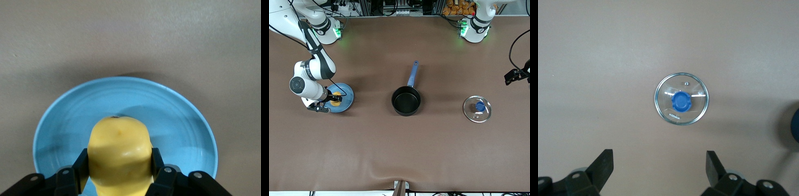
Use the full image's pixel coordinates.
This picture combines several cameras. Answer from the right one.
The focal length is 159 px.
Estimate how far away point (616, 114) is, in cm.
53.8
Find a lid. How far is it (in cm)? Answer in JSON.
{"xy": [681, 98], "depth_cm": 45.5}
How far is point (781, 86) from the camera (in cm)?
49.4
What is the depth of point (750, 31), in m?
0.48
